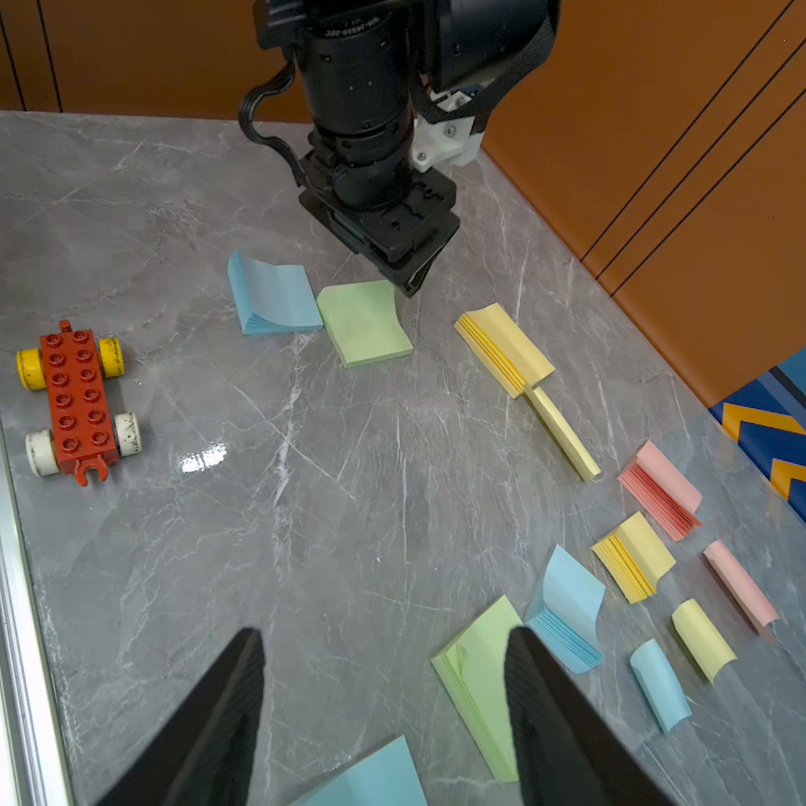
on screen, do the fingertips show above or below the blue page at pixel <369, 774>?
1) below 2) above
2)
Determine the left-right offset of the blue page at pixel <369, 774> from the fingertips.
Left 1.1 centimeters.
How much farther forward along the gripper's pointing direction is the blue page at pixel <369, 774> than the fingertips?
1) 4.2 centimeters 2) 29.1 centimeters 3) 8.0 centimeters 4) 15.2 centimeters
3)
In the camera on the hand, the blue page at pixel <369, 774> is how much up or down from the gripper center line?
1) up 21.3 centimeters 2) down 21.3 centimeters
2)
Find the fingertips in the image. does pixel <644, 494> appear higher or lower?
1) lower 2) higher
2)
